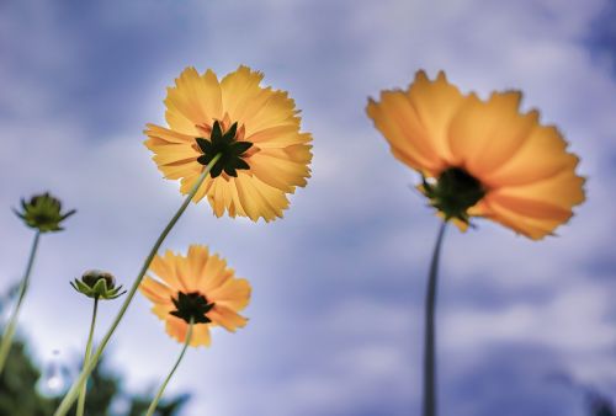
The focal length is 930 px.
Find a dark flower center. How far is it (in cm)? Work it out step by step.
Location: (455, 192)
Edge pixels: (425, 192), (484, 193)
Size in pixels = √((484 - 425)² + (193 - 192)²) = 59 px
Actual size ≈ 1.3 cm
Distance from the camera = focal length × actual size / size in pixels = 930 × 1.3 / 59 = 20.5 cm
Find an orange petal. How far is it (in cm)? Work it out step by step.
Location: (534, 161)
Edge pixels: (487, 184), (566, 143)
Size in pixels = √((566 - 487)² + (184 - 143)²) = 89 px
Actual size ≈ 2.0 cm
Distance from the camera = focal length × actual size / size in pixels = 930 × 2.0 / 89 = 20.9 cm
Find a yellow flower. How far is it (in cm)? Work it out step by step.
Location: (481, 155)
Edge pixels: (370, 101), (574, 204)
Size in pixels = √((574 - 370)² + (204 - 101)²) = 229 px
Actual size ≈ 5.1 cm
Distance from the camera = focal length × actual size / size in pixels = 930 × 5.1 / 229 = 20.7 cm
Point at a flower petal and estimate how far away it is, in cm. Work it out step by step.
Location: (194, 101)
Edge pixels: (180, 132), (208, 70)
Size in pixels = √((208 - 180)² + (132 - 70)²) = 68 px
Actual size ≈ 2.1 cm
Distance from the camera = focal length × actual size / size in pixels = 930 × 2.1 / 68 = 28.7 cm
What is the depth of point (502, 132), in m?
0.206
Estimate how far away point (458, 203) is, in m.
0.209
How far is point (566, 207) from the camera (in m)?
0.205
